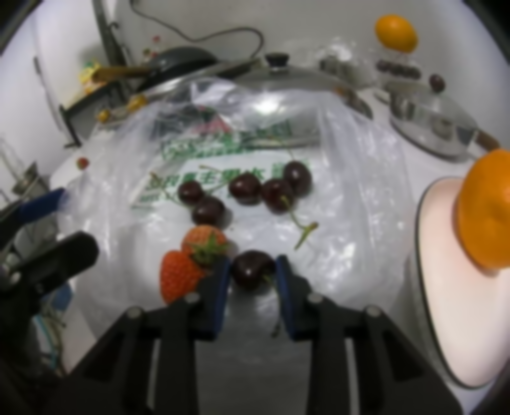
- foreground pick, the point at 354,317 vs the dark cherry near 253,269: the point at 354,317
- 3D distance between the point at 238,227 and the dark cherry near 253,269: 5.7 cm
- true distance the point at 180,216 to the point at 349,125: 16.9 cm
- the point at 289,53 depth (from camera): 44.6 cm
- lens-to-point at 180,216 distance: 18.2 cm
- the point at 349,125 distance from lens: 12.8 cm
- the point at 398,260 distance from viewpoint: 7.5 cm
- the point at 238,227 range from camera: 16.2 cm
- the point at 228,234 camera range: 15.9 cm
